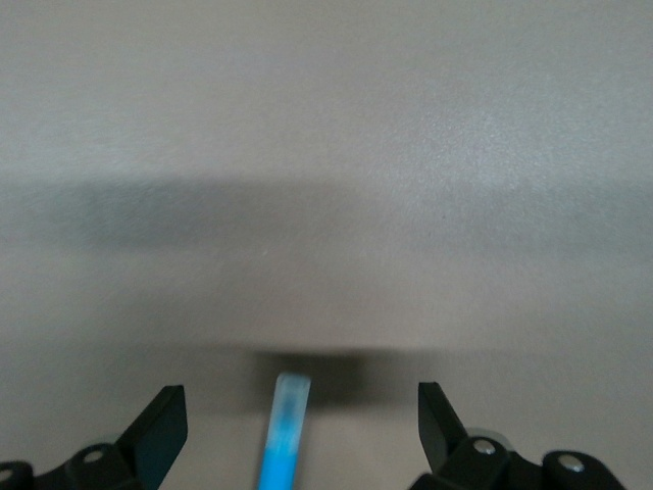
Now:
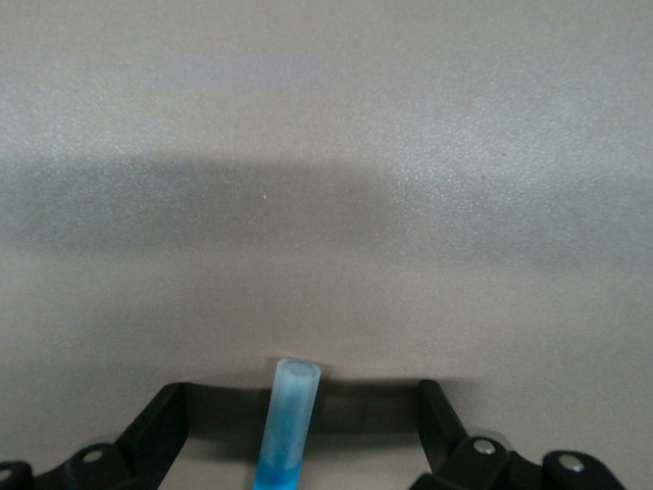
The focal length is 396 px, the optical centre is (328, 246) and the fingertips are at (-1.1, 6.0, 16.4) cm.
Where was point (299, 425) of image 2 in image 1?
[294, 425]
